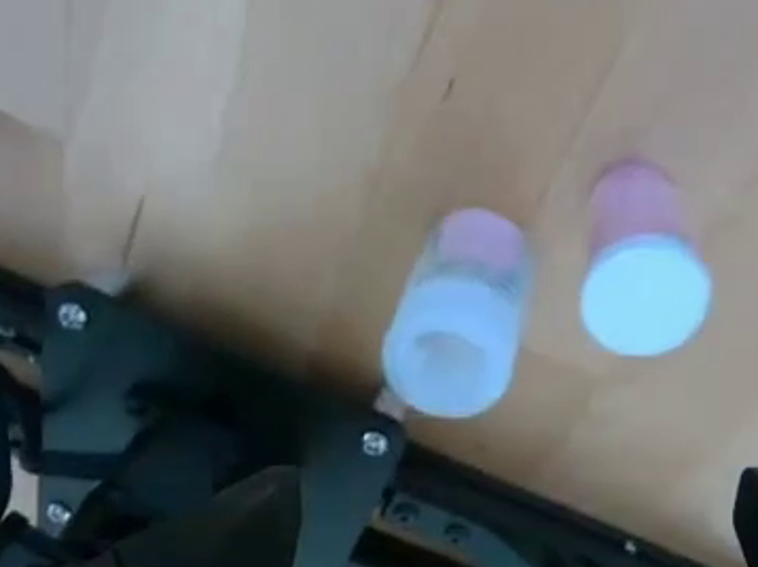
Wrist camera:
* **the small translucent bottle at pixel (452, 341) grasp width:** 3.1 cm
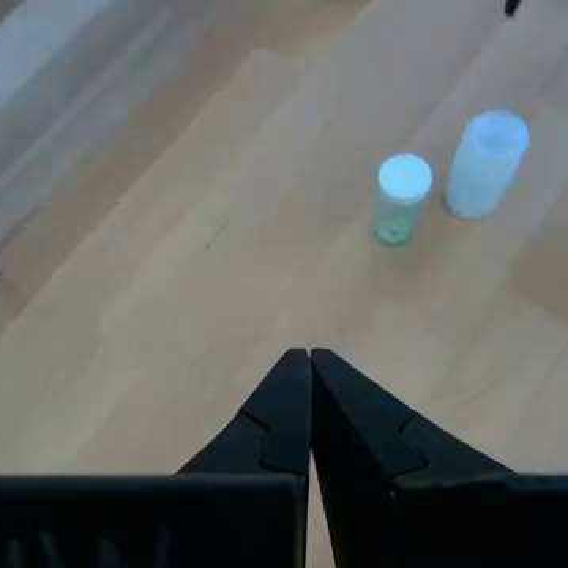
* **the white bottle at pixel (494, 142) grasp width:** 3.3 cm
